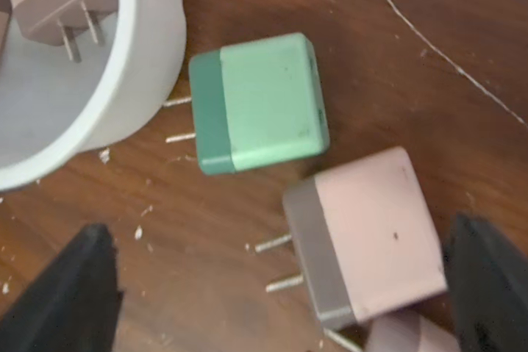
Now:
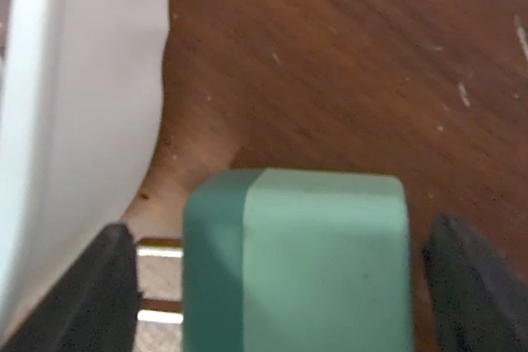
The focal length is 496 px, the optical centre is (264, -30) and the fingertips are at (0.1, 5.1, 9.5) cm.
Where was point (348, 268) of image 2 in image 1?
[278, 67]
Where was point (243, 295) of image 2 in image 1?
[224, 91]
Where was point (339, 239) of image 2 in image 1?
[271, 55]
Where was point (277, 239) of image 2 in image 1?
[239, 62]
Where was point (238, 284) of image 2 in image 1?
[221, 87]
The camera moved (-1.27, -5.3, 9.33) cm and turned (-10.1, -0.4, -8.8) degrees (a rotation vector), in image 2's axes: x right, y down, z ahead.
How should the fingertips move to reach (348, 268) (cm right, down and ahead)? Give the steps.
In image 1: (278, 67)
Lens distortion: small
Without the rotation = (278, 67) rotated by (10.1, 0.4, 8.8) degrees = (273, -20)
Disparity in y = -20 - 268 = -288 px
Pixels from centre = -20 - (-30) = 10 px
Depth = (focal length * move down - pixels from centre * move ahead) / disparity = (496 * (-5.3) - 10 * 9.33) / (-288) = (-2628.8 - 93.3) / (-288) = -2722.1 / (-288) = 9.5 cm
Right of the camera: about 1.6 cm
Down from the camera: about 5.3 cm
From the fingertips = (right, down, depth) - fingertips = (1.6, 5.3, 9.5) - (0.1, 5.1, 9.5) = (1.5, 0.2, 0.0) cm
If I closed now, would that point be between the fingertips? yes
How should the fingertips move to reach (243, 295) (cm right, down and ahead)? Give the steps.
In image 1: (224, 91)
Lens distortion: small
Without the rotation = (224, 91) rotated by (10.1, 0.4, 8.8) degrees = (217, -5)
Disparity in y = -5 - 295 = -300 px
Pixels from centre = -5 - (-30) = 25 px
Depth = (focal length * move down - pixels from centre * move ahead) / disparity = (496 * (-5.3) - 25 * 9.33) / (-300) = (-2628.8 - 233.25) / (-300) = -2862.05 / (-300) = 9.5 cm
Right of the camera: about -0.4 cm
Down from the camera: about 5.8 cm
From the fingertips = (right, down, depth) - fingertips = (-0.4, 5.8, 9.5) - (0.1, 5.1, 9.5) = (-0.5, 0.7, 0.0) cm
If I closed now, would that point be between the fingertips? yes
